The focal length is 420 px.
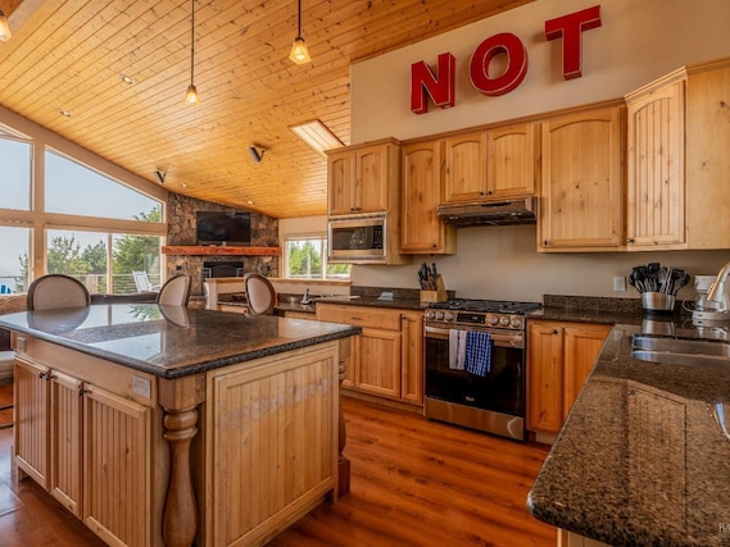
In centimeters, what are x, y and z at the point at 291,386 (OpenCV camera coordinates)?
(-33, 51, 187)

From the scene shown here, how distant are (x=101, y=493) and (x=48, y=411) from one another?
57cm

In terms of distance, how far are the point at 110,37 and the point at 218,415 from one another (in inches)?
182

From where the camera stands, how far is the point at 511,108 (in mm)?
3507

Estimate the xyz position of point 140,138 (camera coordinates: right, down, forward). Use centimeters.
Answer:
(-368, -221, 671)

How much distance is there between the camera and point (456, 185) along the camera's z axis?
3.52 m

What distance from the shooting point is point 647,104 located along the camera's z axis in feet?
8.80

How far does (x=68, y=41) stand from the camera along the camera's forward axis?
4.49 m

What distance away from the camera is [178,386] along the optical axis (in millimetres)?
1401

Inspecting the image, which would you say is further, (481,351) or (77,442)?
(481,351)

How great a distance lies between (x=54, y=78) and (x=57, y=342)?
5373 millimetres

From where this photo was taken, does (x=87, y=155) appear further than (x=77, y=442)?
Yes

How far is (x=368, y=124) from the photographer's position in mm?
4335

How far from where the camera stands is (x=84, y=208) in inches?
307

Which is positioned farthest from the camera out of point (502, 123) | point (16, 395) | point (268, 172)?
point (268, 172)

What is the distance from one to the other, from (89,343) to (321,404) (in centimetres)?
105

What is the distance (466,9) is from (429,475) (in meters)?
3.63

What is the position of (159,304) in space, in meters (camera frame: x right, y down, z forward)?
(-1.69, 0.25, 3.38)

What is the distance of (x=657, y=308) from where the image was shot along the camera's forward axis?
283cm

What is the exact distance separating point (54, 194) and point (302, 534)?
8.11 meters

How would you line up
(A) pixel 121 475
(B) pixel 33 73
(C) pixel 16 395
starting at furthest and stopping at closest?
(B) pixel 33 73 > (C) pixel 16 395 > (A) pixel 121 475

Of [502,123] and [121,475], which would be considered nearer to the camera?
[121,475]

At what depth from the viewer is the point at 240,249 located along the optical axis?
982cm
